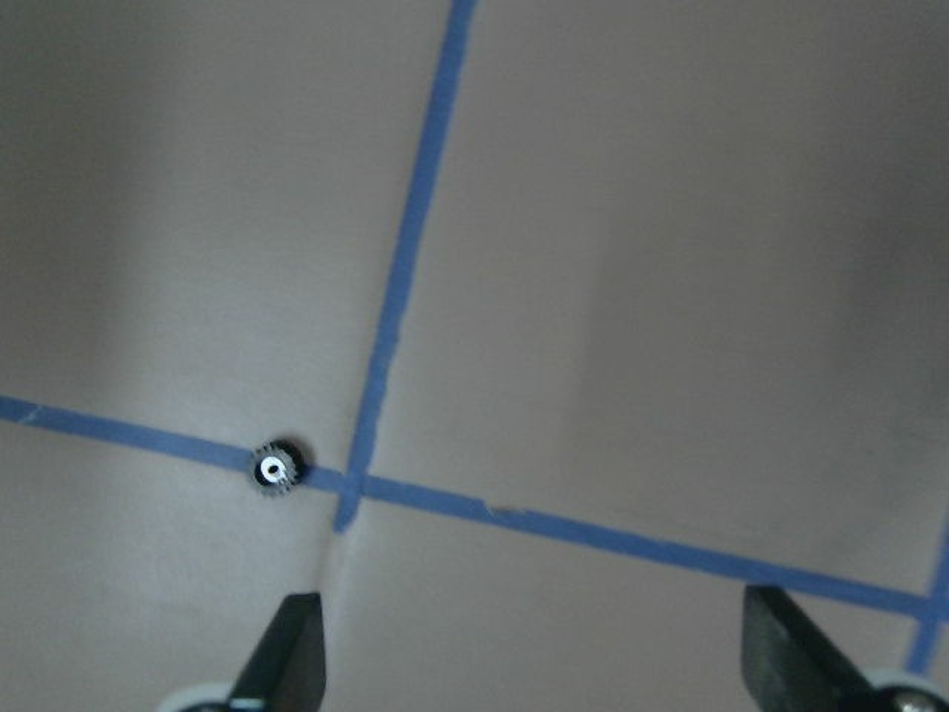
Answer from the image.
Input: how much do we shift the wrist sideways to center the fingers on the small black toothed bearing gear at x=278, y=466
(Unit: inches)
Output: Just about 3.7in left.
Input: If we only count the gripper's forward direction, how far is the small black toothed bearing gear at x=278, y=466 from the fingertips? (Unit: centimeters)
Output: The small black toothed bearing gear at x=278, y=466 is 12.6cm ahead.
